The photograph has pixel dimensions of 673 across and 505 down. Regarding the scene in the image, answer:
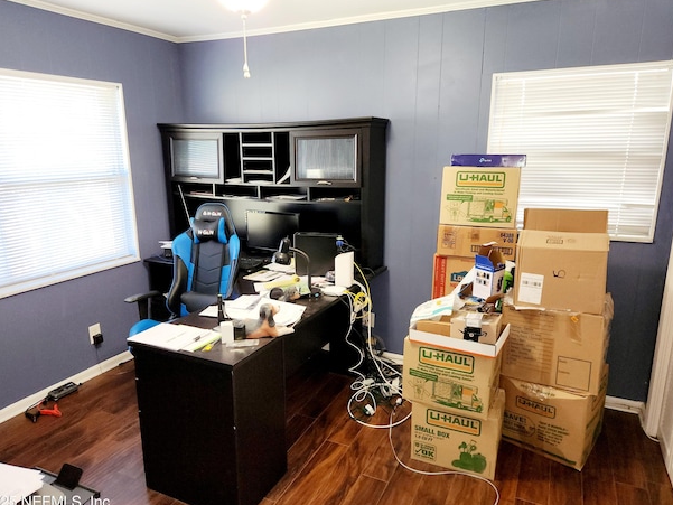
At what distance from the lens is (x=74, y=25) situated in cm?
320

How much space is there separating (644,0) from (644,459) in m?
2.57

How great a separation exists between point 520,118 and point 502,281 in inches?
48.5

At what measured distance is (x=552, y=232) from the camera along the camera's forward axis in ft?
7.80

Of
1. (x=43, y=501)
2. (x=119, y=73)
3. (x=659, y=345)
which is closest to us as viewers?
(x=43, y=501)

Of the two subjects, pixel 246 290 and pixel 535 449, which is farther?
pixel 246 290

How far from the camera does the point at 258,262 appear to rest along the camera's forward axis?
3.59m

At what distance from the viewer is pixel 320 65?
356 centimetres

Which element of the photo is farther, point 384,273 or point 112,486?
point 384,273

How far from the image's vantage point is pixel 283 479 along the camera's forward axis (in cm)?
237

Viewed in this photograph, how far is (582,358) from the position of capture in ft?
7.65

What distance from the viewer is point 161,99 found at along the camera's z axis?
156 inches

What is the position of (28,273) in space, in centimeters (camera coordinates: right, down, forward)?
(-210, 15, 311)

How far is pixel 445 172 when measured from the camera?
2.80m

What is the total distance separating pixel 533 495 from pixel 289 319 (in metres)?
1.49

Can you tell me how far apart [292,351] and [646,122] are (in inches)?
98.0

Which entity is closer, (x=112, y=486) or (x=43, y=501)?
(x=43, y=501)

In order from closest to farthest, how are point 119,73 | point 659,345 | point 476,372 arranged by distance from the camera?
point 476,372 < point 659,345 < point 119,73

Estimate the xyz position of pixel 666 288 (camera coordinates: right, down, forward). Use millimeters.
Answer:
(1912, 208, 2705)

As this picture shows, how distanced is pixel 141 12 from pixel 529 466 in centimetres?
380

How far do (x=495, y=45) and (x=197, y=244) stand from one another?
2443mm

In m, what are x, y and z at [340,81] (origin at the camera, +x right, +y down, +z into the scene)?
(0.03, -1.30, 3.52)

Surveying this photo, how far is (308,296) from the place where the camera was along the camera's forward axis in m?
2.80
